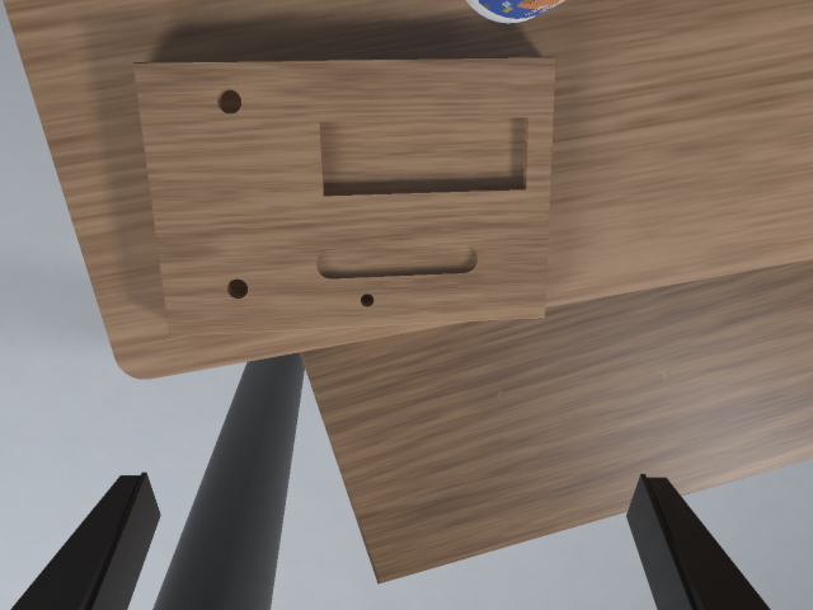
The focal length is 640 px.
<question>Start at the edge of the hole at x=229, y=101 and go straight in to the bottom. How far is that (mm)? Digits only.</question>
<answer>7</answer>
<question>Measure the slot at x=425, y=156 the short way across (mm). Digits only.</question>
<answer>33</answer>
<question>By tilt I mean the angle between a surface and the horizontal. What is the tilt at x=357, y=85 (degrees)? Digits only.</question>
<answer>0</answer>
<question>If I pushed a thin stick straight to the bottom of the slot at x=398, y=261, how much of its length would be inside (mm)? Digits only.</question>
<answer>3</answer>
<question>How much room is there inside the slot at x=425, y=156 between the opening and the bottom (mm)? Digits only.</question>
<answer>6</answer>
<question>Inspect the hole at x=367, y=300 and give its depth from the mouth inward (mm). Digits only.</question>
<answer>8</answer>
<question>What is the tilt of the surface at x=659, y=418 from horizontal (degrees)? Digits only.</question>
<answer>0</answer>
